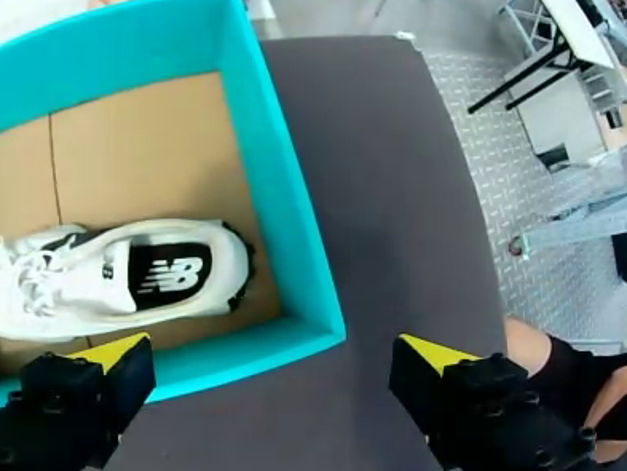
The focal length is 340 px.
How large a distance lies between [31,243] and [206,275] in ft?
0.554

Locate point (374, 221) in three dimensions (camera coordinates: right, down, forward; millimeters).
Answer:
(72, -17, 396)

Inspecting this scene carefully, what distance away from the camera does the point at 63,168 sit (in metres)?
0.282

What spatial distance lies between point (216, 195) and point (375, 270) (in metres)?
0.199

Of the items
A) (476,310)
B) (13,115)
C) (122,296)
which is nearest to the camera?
(122,296)

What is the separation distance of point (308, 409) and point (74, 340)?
10.36 inches

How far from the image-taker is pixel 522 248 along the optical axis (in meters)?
1.380

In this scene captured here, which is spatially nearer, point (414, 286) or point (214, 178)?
point (214, 178)

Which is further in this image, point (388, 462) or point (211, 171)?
point (388, 462)

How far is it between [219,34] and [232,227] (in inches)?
7.83

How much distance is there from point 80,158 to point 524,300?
190.3cm

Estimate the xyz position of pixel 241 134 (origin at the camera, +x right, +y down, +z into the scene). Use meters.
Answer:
(-0.071, -0.101, 0.322)

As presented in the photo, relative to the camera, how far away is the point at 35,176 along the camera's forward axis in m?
0.270

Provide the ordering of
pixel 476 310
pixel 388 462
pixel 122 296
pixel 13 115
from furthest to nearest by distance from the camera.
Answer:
pixel 476 310 > pixel 388 462 > pixel 13 115 > pixel 122 296

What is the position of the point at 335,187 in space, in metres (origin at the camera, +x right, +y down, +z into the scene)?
(0.026, -0.055, 0.386)

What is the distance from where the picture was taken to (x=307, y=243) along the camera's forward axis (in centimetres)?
22.4

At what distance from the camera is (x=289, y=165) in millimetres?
220

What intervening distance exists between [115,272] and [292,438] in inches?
10.54

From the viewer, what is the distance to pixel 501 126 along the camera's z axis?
1.634m

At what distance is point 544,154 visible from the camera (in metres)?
1.685

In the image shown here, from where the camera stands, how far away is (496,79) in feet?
5.606

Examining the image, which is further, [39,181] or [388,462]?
[388,462]

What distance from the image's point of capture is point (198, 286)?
27.7 cm
